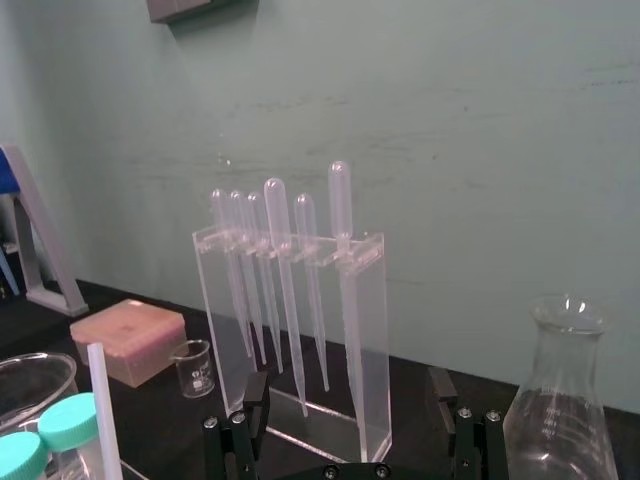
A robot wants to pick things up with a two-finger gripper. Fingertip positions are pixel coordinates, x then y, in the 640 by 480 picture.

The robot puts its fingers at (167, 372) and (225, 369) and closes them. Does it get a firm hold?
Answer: Yes

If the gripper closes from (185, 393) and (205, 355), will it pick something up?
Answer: Yes

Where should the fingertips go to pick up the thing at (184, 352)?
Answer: [[159, 393], [226, 353]]

